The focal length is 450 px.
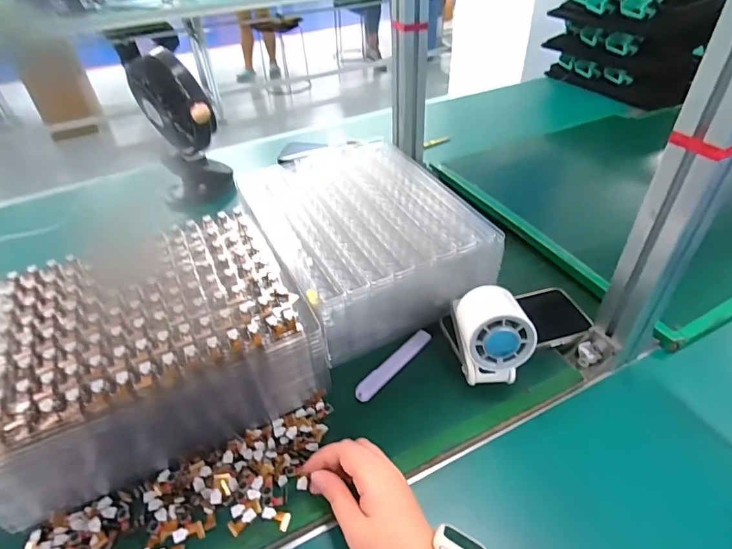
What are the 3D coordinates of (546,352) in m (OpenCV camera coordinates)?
(0.201, 0.087, 0.498)

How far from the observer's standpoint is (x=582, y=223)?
1.38 metres

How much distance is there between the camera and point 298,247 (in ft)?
1.67

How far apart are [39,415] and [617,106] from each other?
50.07 inches

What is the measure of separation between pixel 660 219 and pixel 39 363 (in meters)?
0.53

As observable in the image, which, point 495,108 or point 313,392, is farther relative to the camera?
point 495,108

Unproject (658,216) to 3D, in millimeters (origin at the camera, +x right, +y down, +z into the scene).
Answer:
(248, -49, 380)

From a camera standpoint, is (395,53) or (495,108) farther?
(495,108)

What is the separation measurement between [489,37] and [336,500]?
220.9 cm

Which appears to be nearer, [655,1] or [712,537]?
[712,537]

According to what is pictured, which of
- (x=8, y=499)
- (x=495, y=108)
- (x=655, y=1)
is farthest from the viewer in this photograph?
(x=495, y=108)

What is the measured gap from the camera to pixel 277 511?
1.205 ft

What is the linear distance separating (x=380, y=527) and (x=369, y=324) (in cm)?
20.9

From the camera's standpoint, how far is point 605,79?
110.8cm

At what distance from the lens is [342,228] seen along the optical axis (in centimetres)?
53.0

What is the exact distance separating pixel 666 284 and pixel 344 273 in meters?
0.31

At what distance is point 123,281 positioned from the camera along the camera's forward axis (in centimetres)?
43.9

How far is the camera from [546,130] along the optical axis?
1339 mm

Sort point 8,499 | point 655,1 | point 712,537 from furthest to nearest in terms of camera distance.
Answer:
point 655,1
point 712,537
point 8,499

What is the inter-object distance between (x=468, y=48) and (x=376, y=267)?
6.924 feet

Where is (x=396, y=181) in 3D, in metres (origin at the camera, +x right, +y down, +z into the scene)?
(0.040, -0.124, 0.598)

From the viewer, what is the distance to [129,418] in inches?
16.34

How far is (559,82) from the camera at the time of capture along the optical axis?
3.972 feet
